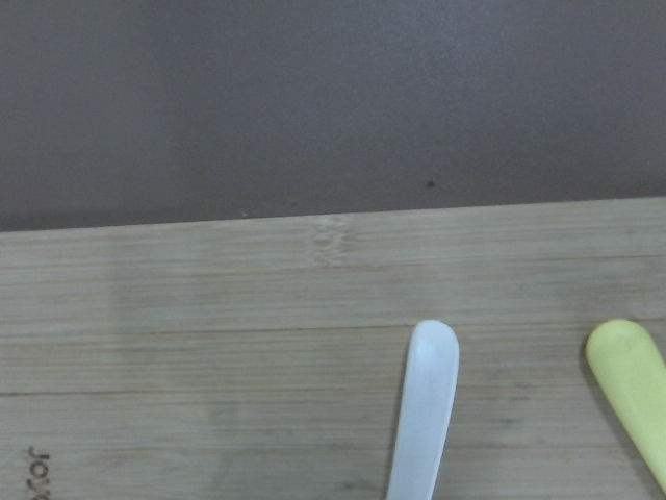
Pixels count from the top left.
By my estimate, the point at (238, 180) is 20.0 cm from the camera.
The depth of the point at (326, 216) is 18.1 cm.
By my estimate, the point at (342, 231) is 18.0 cm from the camera.
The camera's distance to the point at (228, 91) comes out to 19.7 cm.
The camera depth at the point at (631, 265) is 16.7 cm.
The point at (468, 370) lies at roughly 17.6 cm from the camera.
